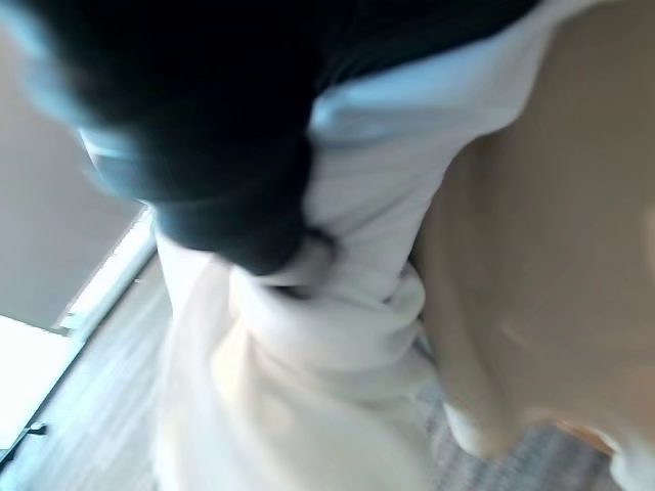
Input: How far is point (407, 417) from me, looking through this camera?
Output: 5.2 inches.
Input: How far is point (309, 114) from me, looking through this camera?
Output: 2.7 inches.
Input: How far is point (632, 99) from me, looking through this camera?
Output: 4.4 inches.
